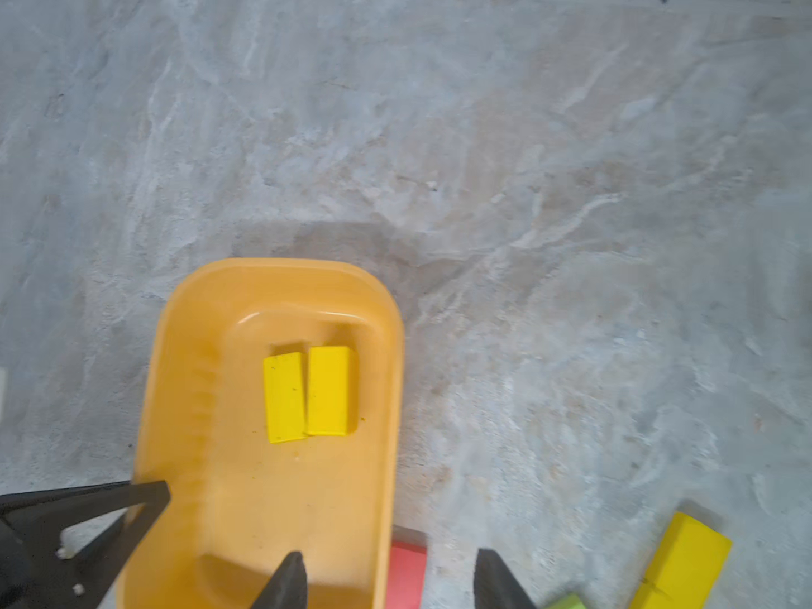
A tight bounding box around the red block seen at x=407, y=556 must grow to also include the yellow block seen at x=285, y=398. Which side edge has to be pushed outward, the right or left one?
Left
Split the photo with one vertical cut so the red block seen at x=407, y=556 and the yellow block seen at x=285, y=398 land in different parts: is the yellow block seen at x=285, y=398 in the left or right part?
Left
